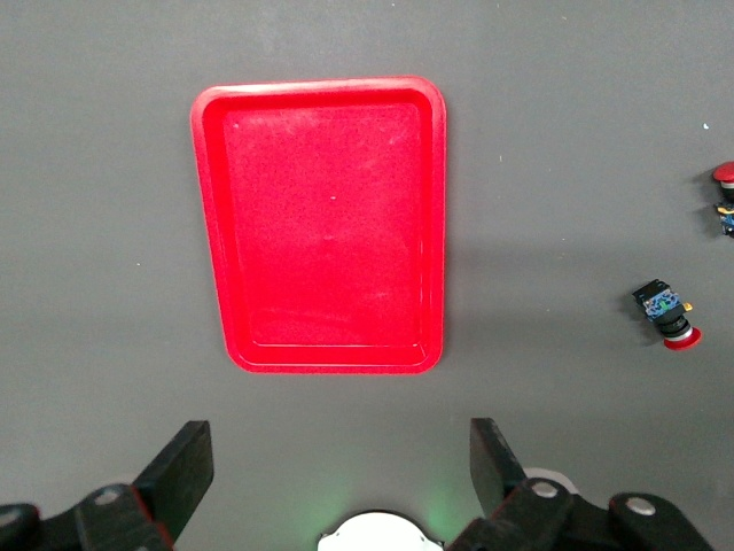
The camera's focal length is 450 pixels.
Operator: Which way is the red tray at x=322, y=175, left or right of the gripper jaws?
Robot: left
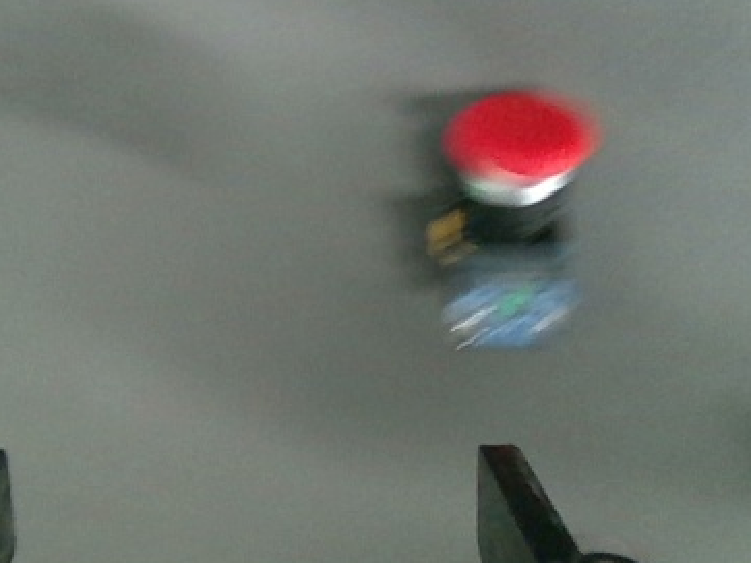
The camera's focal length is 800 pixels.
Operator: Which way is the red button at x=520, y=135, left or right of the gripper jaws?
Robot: right
